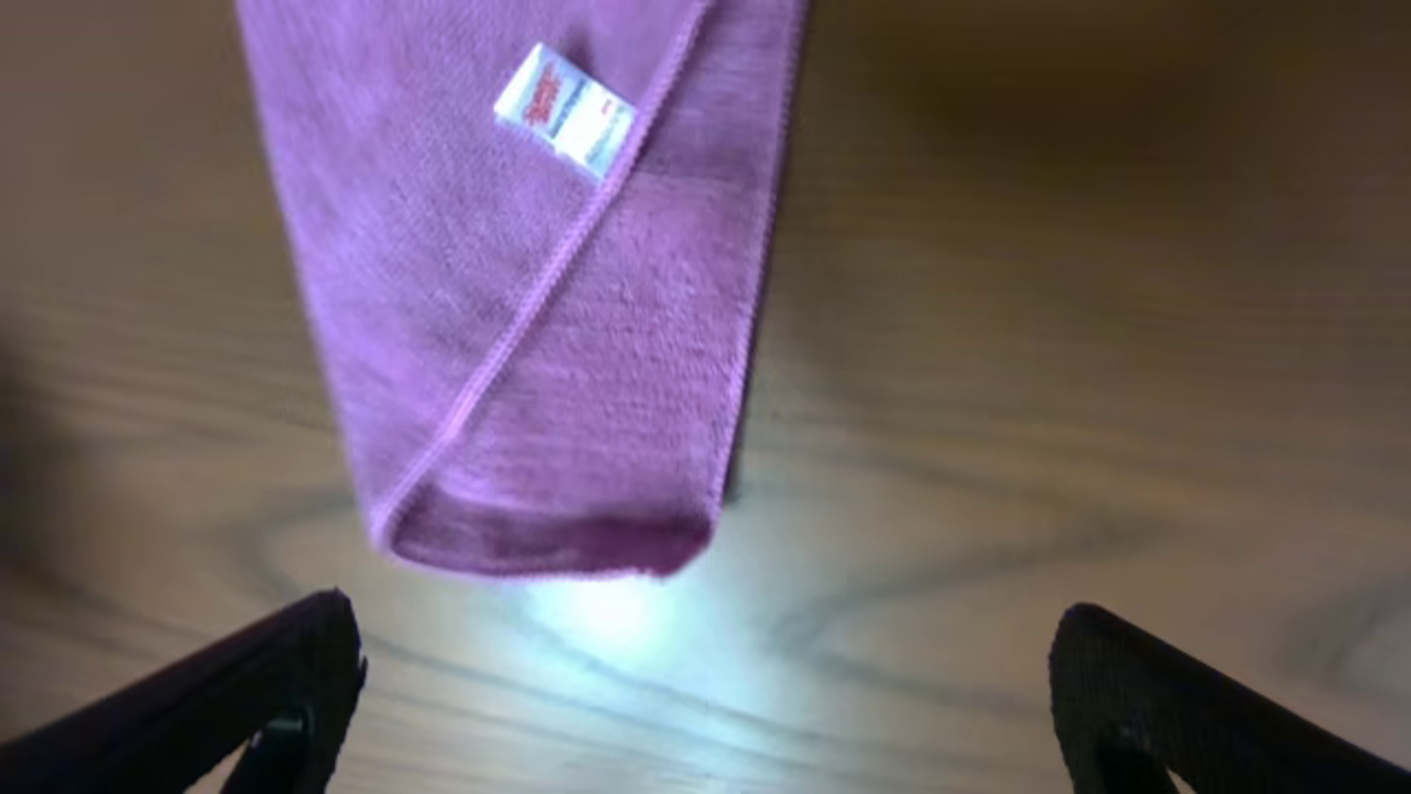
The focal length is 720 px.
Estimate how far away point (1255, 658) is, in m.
0.196
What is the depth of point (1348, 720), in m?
0.195
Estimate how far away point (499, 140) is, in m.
0.199
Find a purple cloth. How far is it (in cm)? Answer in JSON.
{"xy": [532, 298], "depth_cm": 20.2}
